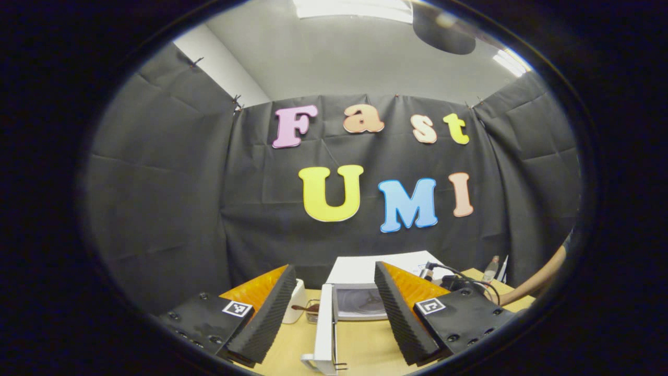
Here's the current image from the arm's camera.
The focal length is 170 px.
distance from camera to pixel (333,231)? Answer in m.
0.816

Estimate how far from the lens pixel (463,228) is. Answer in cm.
78.5

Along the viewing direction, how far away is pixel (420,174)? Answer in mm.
875

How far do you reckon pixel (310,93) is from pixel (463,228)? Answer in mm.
2726

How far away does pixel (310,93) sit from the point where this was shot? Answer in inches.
86.4

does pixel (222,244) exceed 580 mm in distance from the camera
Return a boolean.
True

